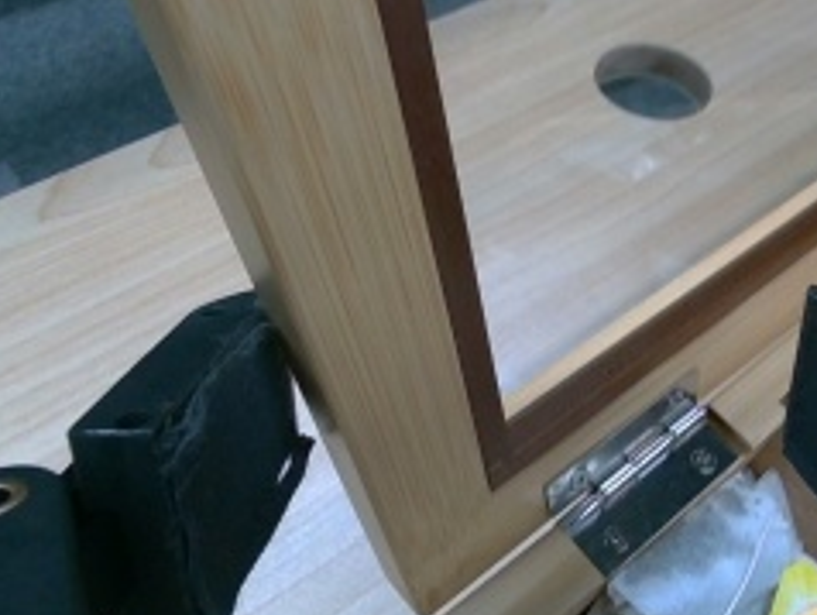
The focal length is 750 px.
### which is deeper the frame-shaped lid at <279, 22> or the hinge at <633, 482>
The hinge, I'd say.

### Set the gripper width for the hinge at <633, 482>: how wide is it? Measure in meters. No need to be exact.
Around 0.02 m across.

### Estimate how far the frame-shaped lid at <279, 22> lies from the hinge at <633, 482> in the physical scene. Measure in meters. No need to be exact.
Roughly 0.10 m in a straight line.

